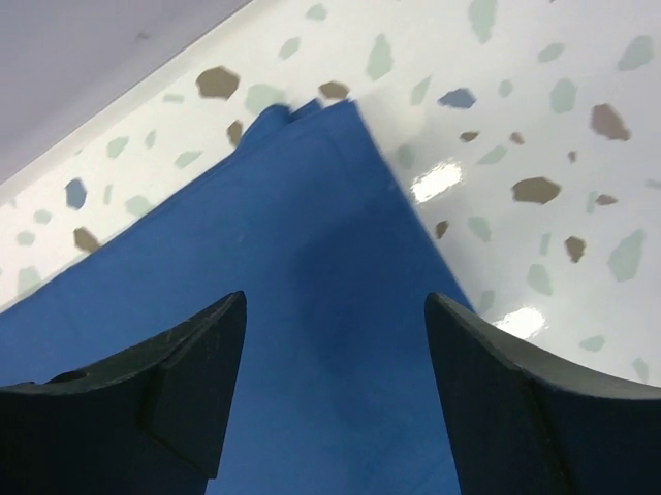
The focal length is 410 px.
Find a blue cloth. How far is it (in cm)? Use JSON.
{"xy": [302, 222], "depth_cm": 18.7}
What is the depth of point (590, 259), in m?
0.191
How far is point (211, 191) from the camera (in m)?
0.188
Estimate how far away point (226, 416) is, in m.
0.122
